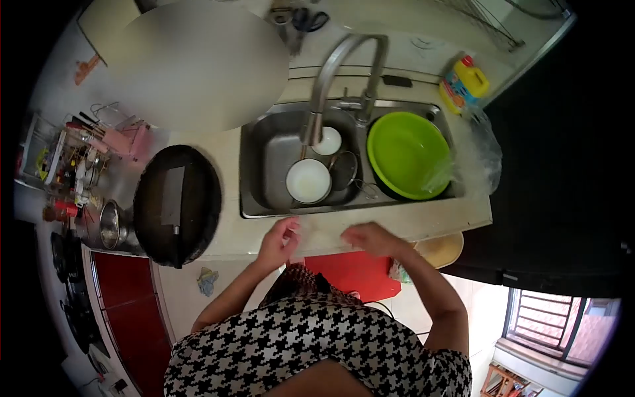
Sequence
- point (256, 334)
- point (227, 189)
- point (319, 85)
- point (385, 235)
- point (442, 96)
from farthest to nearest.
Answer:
1. point (442, 96)
2. point (227, 189)
3. point (385, 235)
4. point (319, 85)
5. point (256, 334)

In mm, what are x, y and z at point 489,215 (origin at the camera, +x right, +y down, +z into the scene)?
(598, 50, 553)

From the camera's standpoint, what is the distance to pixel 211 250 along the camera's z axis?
504 mm

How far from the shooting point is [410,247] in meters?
0.371

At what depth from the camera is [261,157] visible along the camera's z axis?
0.660 metres

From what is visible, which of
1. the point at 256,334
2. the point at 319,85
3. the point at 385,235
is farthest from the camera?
the point at 385,235

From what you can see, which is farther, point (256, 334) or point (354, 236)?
point (354, 236)

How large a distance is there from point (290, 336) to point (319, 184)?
1.654 ft

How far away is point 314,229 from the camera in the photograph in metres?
0.530

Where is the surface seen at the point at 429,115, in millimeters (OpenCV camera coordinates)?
(403, -329, 652)

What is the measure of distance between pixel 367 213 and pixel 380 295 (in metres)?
0.950

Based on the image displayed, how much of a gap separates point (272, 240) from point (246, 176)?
284 mm

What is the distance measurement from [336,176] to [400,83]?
1.441 ft

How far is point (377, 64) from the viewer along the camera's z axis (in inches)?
14.48

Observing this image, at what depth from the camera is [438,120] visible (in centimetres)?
64.2

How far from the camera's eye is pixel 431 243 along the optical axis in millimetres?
734

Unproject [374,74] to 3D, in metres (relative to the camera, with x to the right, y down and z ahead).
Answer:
(0.119, -0.302, 0.402)

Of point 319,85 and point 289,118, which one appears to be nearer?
point 319,85

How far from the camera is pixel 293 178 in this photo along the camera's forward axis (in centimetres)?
66.3

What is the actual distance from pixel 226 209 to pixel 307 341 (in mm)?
431

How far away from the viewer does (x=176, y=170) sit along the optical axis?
0.497 m

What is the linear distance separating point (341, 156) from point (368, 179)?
195 millimetres
